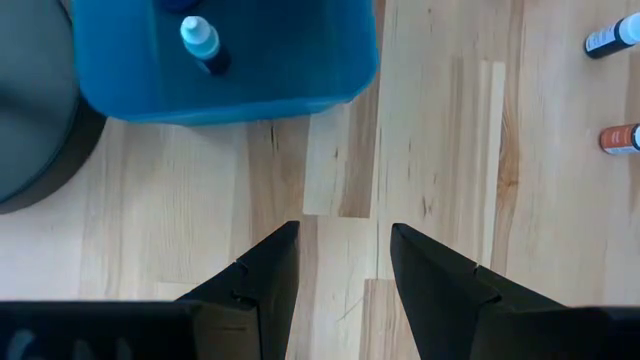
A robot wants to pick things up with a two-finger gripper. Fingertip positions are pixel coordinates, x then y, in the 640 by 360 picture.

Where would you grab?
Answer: [[177, 55], [242, 55]]

